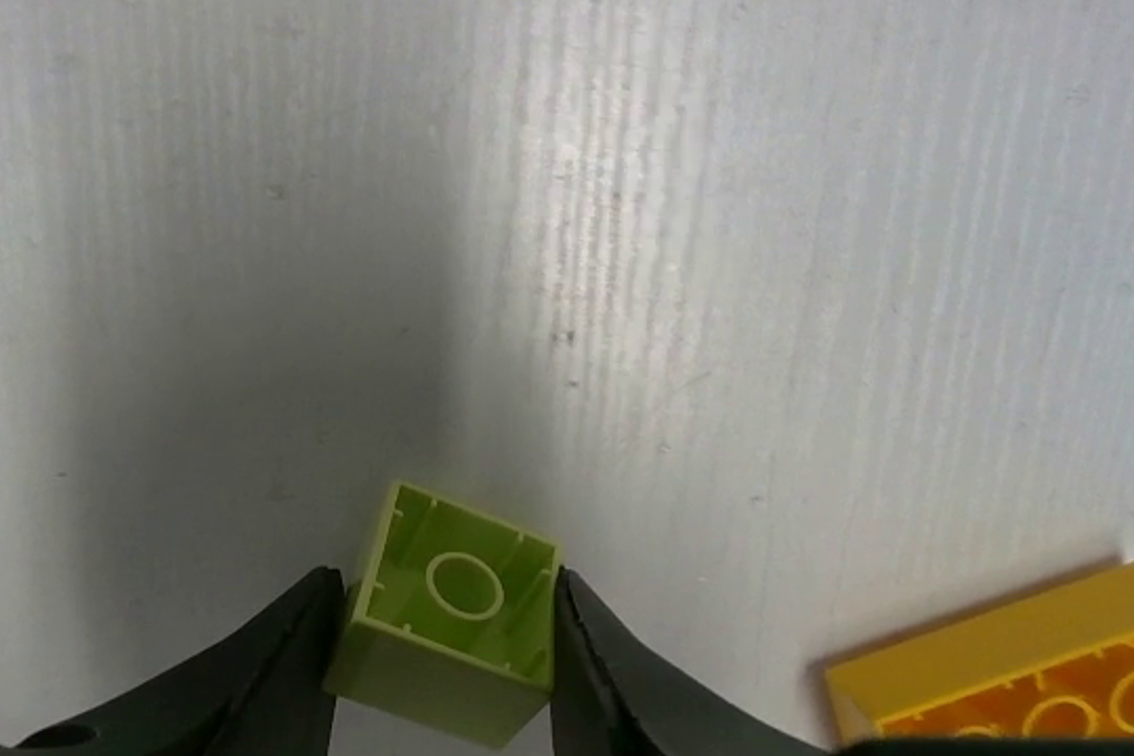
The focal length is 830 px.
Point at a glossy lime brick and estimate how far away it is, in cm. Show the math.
Position in the image: (448, 631)
Edges: (423, 724), (493, 519)
Apparent size = √((493 - 423)² + (724 - 519)²) = 217 px
True size ≈ 3.5 cm
Distance from the camera = focal length · true size / apparent size = 830 · 3.5 / 217 = 13.4 cm
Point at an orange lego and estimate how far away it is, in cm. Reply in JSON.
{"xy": [1051, 664], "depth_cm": 13.8}
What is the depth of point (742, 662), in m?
0.160
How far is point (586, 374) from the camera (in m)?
0.143
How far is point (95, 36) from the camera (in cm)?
12.5
